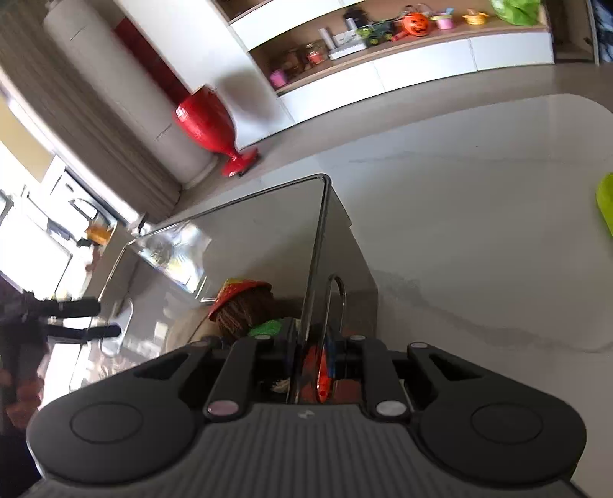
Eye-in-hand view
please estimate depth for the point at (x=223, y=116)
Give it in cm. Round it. The depth is 128 centimeters.
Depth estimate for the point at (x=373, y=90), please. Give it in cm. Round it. 133 centimeters from the camera.
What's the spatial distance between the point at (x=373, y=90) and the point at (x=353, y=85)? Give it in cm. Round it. Approximately 11 centimeters.
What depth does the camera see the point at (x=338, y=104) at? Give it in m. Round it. 1.43 meters from the camera.
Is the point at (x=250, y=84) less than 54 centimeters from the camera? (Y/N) N
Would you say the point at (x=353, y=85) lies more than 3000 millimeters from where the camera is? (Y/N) N
